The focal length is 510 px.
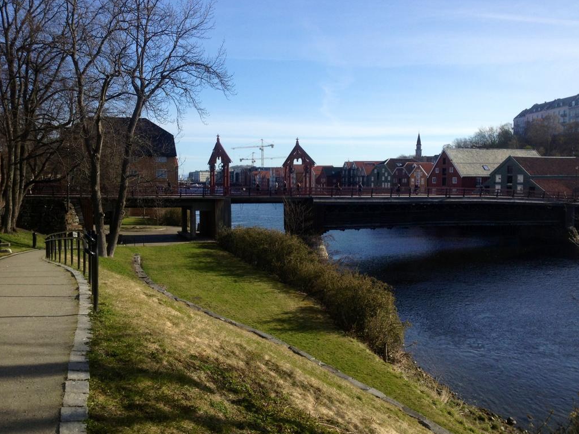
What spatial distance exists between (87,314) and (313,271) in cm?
1449

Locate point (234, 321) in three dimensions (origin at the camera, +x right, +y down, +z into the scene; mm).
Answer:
(-1764, 3380, 16362)

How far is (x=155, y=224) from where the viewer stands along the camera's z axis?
53571 mm

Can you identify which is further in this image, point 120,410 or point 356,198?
point 356,198

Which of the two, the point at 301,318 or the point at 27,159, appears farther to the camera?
the point at 27,159

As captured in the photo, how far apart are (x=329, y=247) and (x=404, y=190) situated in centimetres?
1415

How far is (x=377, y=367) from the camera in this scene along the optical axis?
14.1 m

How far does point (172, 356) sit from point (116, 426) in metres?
2.45

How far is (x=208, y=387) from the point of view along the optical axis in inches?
288

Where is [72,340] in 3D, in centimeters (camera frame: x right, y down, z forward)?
(-341, 194, 794)

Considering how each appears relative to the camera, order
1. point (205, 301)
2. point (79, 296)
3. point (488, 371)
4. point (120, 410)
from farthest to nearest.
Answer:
point (205, 301), point (488, 371), point (79, 296), point (120, 410)

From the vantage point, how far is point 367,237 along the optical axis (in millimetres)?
56403

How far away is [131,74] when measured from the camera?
20891 mm

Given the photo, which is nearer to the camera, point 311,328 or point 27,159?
point 311,328

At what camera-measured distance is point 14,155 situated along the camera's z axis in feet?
88.4

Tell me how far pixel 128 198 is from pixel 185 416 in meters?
31.0

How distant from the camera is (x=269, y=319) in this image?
17909mm

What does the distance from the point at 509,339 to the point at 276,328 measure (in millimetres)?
9486

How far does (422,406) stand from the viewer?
11751 mm

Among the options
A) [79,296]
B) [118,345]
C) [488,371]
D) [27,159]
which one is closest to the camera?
[118,345]

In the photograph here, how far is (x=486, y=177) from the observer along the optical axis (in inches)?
3080

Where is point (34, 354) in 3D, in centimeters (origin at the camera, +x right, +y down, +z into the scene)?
(-366, 198, 727)

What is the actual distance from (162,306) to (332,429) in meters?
7.14
